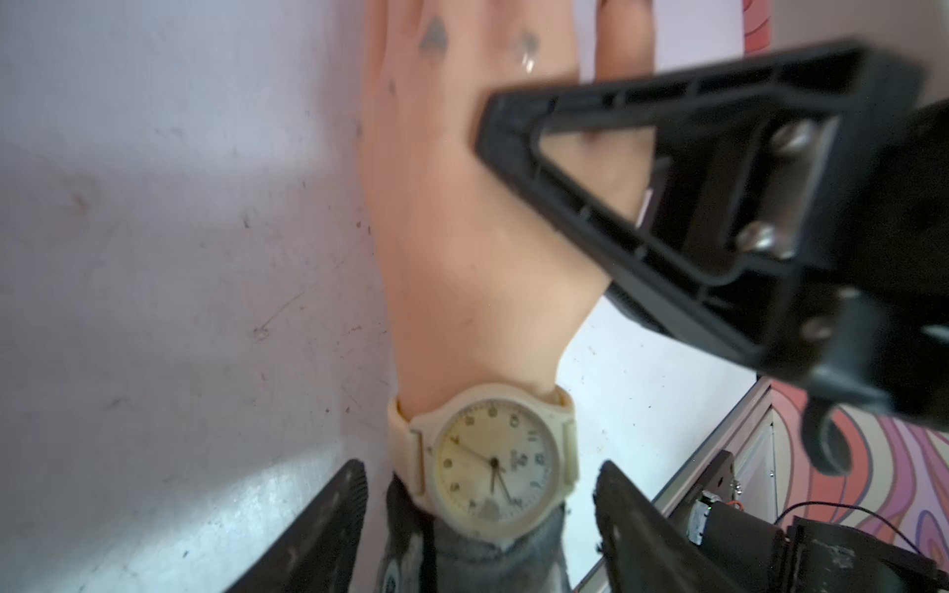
the watch near (496, 461) separation from fingertips - 1.3 cm
